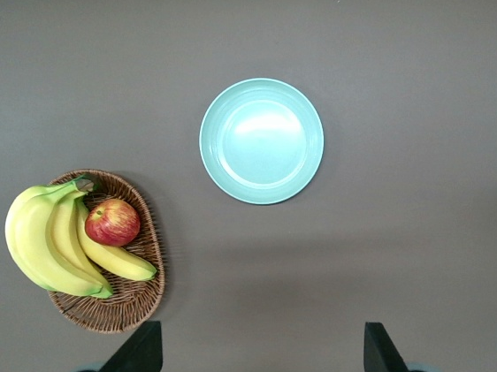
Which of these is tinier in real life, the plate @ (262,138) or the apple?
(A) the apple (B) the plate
A
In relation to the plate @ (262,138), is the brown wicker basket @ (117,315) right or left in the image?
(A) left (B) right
A
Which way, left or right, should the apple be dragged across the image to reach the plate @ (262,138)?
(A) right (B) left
A
